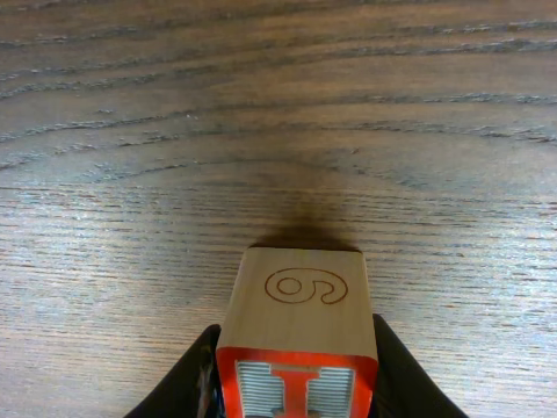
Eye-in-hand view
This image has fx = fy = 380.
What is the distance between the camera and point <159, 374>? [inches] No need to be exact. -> About 5 inches.
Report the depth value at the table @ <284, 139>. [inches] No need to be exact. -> Depth: 3 inches.
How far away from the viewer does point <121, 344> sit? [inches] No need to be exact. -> Somewhere near 5 inches.
